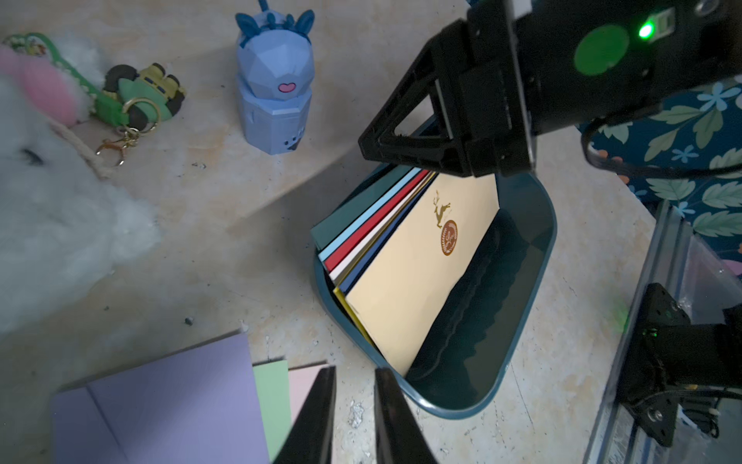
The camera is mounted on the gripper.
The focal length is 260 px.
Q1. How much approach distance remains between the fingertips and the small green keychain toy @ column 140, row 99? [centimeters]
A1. 16.5cm

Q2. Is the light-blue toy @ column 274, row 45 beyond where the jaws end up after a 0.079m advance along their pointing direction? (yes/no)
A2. yes

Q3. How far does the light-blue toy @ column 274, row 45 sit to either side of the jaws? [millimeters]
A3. left 58mm

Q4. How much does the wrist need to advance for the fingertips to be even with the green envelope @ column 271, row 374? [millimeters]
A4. 67mm

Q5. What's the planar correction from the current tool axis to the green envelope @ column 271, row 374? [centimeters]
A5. left 6.6cm and down 9.0cm

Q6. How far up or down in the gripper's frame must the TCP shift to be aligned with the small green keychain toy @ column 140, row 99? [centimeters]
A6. up 8.5cm

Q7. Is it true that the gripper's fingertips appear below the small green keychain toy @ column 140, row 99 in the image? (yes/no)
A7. yes

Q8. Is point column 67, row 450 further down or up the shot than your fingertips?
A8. down

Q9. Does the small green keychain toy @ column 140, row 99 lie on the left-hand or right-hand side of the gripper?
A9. left

